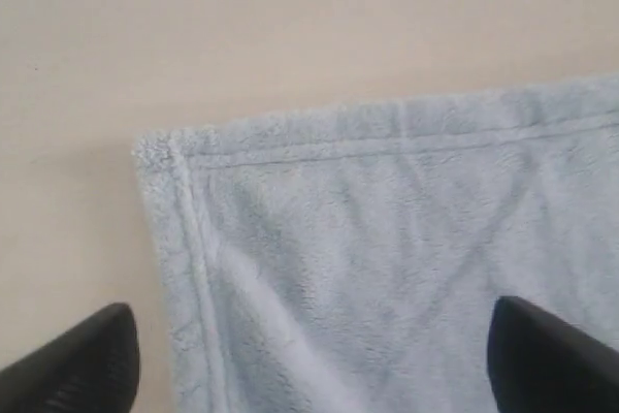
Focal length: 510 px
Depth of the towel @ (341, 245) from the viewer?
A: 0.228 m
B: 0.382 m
A

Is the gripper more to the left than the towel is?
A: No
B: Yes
B

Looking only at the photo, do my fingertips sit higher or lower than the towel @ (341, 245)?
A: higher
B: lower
B

